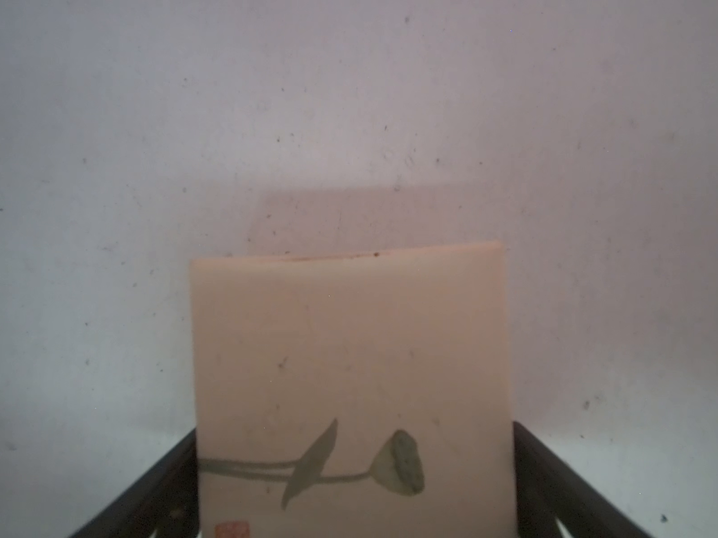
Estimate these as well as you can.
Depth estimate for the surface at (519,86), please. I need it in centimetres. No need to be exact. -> 12
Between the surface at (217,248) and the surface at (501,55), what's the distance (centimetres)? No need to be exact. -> 13
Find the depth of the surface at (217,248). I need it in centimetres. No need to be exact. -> 12
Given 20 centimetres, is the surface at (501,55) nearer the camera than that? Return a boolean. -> true
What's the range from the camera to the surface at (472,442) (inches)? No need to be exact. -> 3
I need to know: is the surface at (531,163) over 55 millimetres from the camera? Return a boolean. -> true
